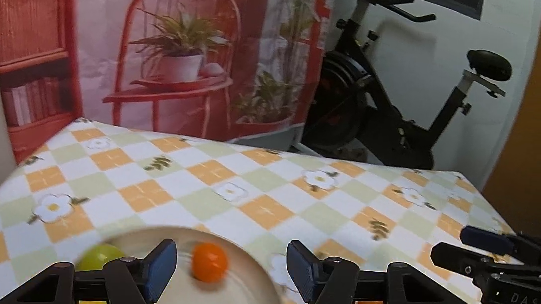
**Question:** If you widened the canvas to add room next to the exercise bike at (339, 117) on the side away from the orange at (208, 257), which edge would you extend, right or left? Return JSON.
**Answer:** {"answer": "right"}

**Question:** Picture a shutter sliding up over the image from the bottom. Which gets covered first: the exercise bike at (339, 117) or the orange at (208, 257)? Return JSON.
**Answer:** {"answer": "the orange"}

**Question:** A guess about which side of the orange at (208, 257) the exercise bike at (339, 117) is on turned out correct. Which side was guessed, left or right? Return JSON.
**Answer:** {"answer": "right"}

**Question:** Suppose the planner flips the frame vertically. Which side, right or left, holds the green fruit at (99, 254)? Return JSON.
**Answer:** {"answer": "left"}

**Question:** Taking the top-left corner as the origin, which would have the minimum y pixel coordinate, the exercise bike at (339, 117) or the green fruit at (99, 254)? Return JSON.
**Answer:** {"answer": "the exercise bike"}

